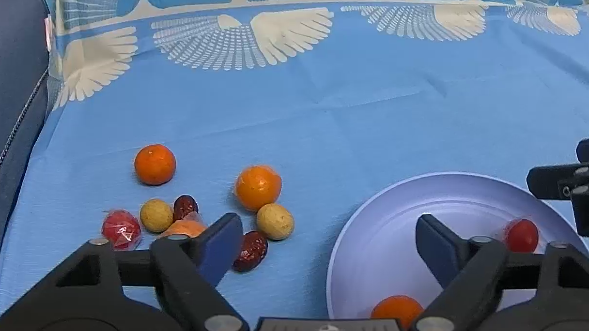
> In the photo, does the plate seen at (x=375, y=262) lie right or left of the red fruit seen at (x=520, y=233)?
left
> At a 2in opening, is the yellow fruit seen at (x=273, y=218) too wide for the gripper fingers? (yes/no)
no
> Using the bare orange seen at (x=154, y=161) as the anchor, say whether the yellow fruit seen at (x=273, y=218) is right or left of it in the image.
right
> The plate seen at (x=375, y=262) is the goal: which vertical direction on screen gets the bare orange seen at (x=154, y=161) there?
down
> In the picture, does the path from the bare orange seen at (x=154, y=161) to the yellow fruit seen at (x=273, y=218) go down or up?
down
